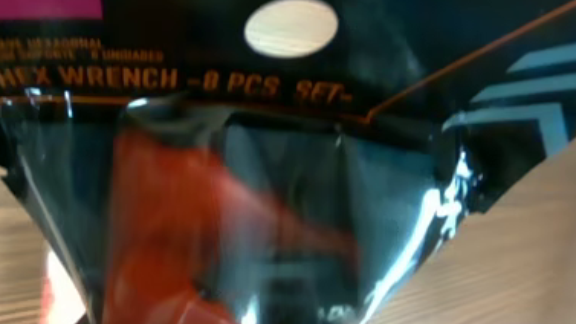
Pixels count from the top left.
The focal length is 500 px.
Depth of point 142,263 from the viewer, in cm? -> Maybe 7.0 centimetres.
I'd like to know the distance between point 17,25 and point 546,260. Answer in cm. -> About 74.8 centimetres, straight-line.
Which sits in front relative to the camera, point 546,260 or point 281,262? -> It looks like point 281,262 is nearer.
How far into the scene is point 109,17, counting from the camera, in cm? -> Roughly 6.4 centimetres.
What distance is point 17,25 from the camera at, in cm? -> Its depth is about 6.2 centimetres.
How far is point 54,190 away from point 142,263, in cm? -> ~2.0 centimetres
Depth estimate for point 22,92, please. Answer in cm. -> About 7.0 centimetres.
